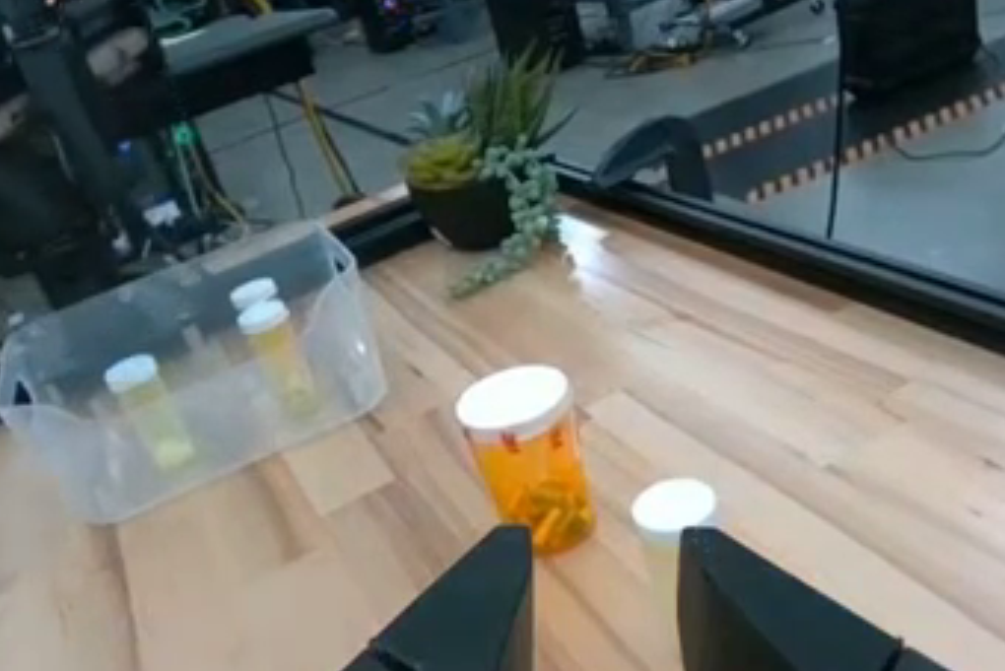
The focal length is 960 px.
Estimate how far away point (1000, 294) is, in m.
0.453
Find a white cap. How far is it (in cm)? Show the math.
Pixel: (515, 403)
Endpoints: (456, 403), (569, 403)
Size in pixels = 569 - 456 = 113 px
Real size: about 4.7 cm
Depth = focal length * real size / size in pixels = 960 * 4.7 / 113 = 39.9 cm
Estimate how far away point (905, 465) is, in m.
0.389
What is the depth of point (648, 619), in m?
0.351
